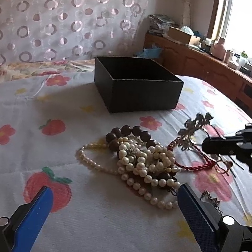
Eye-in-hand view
So how far away from us is the silver hairpin located at [195, 126] in this picture?
A. 0.284 m
B. 0.183 m
C. 0.118 m
Answer: B
So how far away from us is the open black box located at [137, 84] in this picture?
A. 0.397 m
B. 0.241 m
Answer: B
So how far away from us is the cluttered wooden cabinet located at [210, 62] in this picture?
A. 2.518 m
B. 1.338 m
C. 8.923 m
D. 4.740 m
Answer: B
So how far away from us is the point at [163, 134] in this picture?
A. 0.236 m
B. 0.393 m
Answer: A
